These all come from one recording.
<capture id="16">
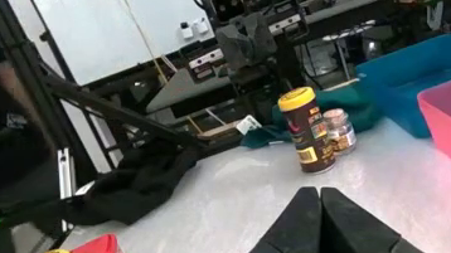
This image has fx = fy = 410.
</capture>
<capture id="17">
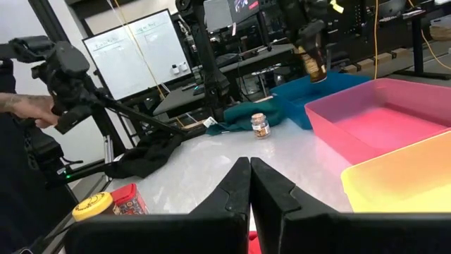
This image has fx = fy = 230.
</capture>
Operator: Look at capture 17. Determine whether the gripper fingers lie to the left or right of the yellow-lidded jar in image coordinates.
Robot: right
